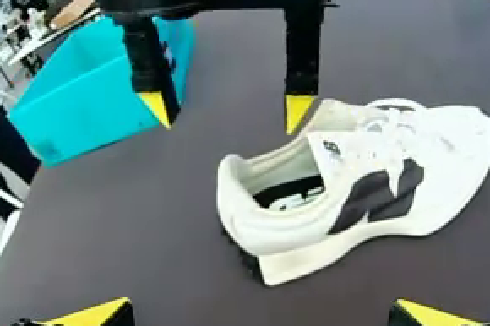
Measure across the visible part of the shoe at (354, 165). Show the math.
Real span ≈ 12.8 cm
Endpoints: (332, 99), (378, 235)
Span in pixels = sqrt((378 - 332)^2 + (235 - 99)^2) = 144 px
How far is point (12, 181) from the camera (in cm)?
235.2
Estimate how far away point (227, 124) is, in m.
0.524
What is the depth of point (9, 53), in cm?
465.1
